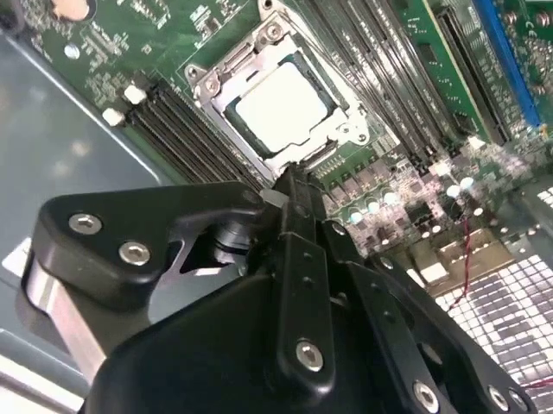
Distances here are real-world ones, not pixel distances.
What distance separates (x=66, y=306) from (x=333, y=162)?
18.4cm

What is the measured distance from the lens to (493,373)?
8.4cm

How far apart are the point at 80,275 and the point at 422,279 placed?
0.227 meters

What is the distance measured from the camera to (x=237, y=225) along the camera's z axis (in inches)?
4.20

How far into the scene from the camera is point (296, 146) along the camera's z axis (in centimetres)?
21.2

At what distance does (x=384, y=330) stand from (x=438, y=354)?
0.093 ft

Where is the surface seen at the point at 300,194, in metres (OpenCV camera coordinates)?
(0.010, -0.004, 0.137)

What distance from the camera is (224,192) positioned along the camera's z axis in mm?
106

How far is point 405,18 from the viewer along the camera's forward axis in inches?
6.64

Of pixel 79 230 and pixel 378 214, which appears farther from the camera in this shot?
pixel 378 214

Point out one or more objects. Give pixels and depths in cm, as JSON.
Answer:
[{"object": "cpu cover", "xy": [244, 63], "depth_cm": 18.9}]

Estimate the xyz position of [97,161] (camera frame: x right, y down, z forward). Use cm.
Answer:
(-10.0, -2.5, 19.3)

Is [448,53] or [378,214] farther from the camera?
[378,214]

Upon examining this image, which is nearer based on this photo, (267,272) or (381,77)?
(267,272)

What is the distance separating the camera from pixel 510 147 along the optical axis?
215 mm

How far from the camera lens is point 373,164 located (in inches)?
8.59

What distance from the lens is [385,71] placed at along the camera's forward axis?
0.192 m

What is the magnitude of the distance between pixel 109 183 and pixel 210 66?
0.088 metres
